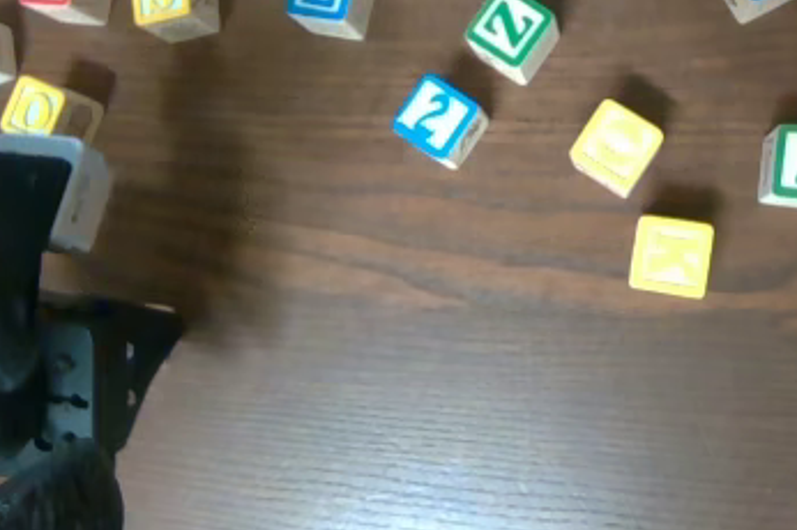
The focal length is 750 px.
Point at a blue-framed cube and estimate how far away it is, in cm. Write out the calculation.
Pixel: (438, 118)
Opposite edges: (421, 151), (461, 92)
Size in pixels = √((461 − 421)² + (151 − 92)²) = 71 px
Real size ≈ 3.1 cm
Depth = focal length × real size / size in pixels = 750 × 3.1 / 71 = 32.7 cm
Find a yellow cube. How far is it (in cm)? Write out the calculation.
Pixel: (669, 261)
Opposite edges: (666, 294), (678, 219)
Size in pixels = √((678 − 666)² + (294 − 219)²) = 76 px
Real size ≈ 3.1 cm
Depth = focal length × real size / size in pixels = 750 × 3.1 / 76 = 30.6 cm
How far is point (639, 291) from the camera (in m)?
0.337
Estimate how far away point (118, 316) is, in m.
0.304
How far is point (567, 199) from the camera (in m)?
0.347
